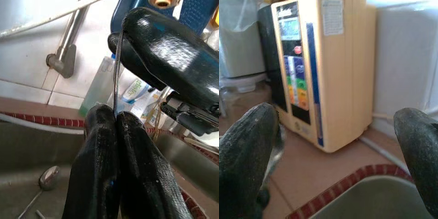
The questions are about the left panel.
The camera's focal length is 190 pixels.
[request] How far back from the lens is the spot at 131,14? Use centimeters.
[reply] about 9.0 cm
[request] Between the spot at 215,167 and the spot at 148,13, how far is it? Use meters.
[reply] about 0.716 m
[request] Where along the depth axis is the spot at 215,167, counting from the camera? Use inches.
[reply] about 25.9 in
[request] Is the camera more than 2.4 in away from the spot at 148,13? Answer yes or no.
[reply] yes
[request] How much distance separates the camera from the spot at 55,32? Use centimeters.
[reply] about 38.8 cm
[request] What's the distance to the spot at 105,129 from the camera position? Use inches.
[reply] about 2.9 in
